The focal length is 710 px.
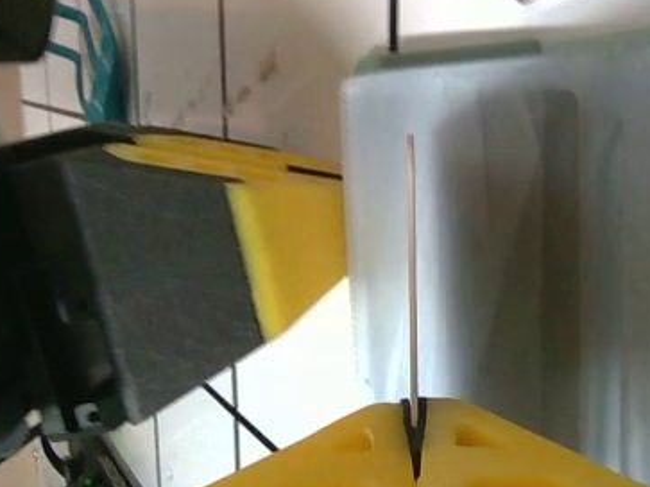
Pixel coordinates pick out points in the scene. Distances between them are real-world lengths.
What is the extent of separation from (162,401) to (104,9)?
0.245m

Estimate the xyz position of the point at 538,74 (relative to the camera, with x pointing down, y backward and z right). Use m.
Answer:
(-0.030, -0.119, 0.037)

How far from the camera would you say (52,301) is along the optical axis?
0.162 meters

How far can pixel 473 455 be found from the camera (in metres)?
0.075

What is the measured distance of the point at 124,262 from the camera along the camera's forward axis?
0.151 m

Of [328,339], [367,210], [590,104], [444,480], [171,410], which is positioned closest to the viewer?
[444,480]

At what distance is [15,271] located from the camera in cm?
16.1

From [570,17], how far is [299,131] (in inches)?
4.04

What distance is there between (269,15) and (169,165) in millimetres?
80

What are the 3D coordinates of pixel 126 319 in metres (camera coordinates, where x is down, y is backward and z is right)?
(0.016, -0.155, -0.041)

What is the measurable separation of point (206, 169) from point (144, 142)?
0.101 feet

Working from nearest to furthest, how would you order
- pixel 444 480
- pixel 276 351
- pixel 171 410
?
pixel 444 480 < pixel 276 351 < pixel 171 410

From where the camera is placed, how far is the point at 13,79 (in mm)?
595

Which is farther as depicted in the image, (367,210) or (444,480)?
(367,210)

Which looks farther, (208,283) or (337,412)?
(337,412)

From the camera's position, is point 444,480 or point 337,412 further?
point 337,412

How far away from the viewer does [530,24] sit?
0.126 metres

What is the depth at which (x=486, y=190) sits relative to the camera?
131mm

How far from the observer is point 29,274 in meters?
0.161

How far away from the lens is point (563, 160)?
117 mm

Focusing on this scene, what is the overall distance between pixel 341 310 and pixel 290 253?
1.99 inches

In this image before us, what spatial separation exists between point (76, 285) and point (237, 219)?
0.128 feet

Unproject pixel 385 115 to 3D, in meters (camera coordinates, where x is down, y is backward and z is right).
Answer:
(-0.028, -0.152, 0.013)
